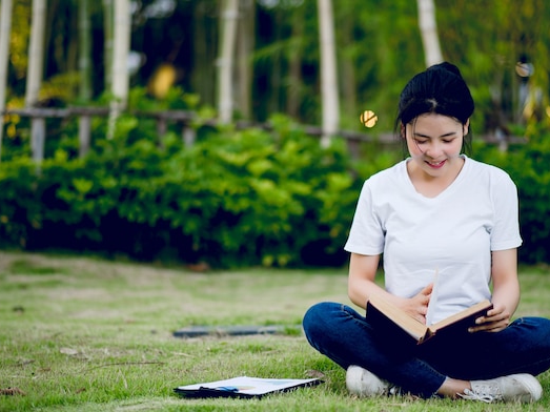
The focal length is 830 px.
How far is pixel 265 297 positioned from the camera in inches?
238

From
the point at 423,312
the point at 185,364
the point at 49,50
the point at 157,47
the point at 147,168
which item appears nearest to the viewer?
the point at 423,312

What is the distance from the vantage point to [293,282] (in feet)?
22.8

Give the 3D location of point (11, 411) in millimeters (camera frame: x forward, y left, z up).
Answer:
(2455, 775, -604)

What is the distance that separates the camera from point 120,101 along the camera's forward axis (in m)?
8.01

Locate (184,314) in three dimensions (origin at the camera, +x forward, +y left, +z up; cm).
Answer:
(503, 55, -66)

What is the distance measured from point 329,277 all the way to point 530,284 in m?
1.73

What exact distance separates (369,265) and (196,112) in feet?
19.2

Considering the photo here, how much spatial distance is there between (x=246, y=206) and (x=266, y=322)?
126 inches

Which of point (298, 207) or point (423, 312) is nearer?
point (423, 312)

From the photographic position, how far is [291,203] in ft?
25.2

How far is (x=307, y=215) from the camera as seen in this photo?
798 cm

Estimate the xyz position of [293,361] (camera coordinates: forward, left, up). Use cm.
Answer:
(324, -7, -61)

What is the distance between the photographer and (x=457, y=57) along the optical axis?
9.88 meters

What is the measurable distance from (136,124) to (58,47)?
19.1ft

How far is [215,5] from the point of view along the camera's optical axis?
14.6 metres

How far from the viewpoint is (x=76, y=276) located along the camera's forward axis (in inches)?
273

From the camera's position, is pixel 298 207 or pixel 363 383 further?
pixel 298 207

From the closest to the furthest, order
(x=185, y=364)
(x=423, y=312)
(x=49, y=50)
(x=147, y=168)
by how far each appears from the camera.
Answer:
(x=423, y=312)
(x=185, y=364)
(x=147, y=168)
(x=49, y=50)

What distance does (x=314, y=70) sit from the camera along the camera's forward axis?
1581 centimetres

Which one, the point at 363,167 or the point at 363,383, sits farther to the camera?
the point at 363,167

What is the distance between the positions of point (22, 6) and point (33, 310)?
7.19m

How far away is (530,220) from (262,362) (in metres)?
4.59
